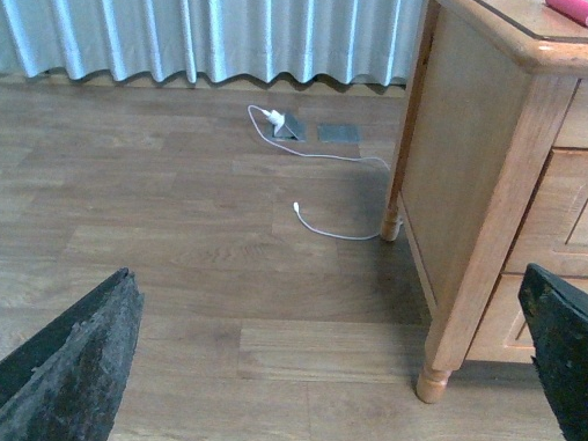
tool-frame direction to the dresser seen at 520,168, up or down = down
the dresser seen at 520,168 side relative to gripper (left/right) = right
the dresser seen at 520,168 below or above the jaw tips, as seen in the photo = above
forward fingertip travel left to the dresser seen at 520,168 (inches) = 11.8
